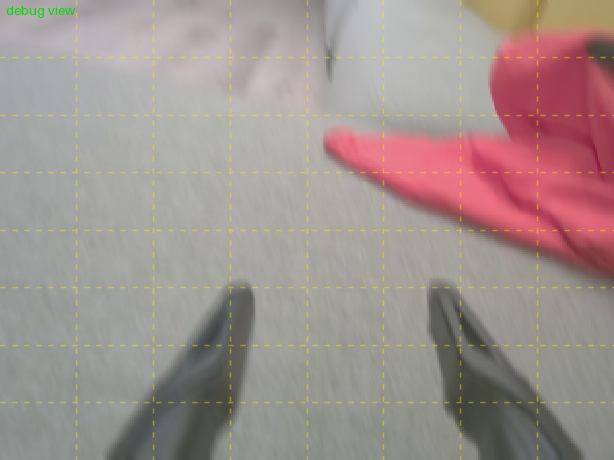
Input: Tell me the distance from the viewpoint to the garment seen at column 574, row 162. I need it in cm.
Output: 31.2 cm
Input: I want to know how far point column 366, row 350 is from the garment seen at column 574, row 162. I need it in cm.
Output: 23.9 cm
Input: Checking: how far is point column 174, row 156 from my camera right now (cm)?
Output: 26.7 cm
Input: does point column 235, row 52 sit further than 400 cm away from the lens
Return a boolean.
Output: False
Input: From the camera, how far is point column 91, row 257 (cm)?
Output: 18.9 cm
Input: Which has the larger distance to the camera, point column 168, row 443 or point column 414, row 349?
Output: Point column 414, row 349
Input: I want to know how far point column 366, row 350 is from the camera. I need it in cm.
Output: 17.7 cm
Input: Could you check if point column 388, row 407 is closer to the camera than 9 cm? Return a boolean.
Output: False
